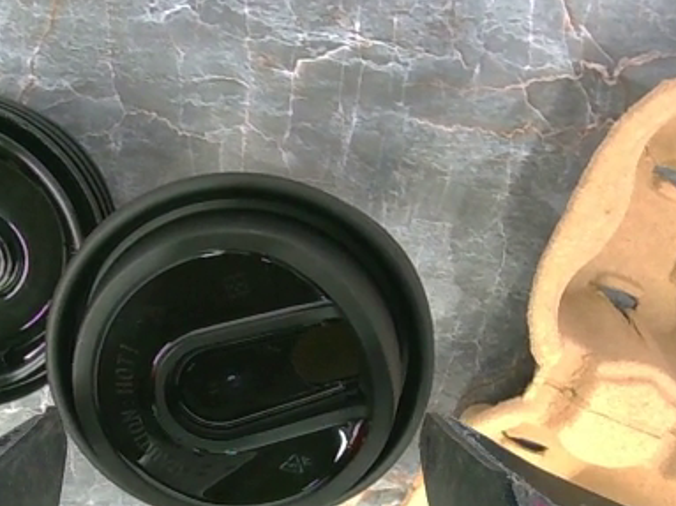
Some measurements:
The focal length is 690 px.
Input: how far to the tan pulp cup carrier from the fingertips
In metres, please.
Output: 0.194
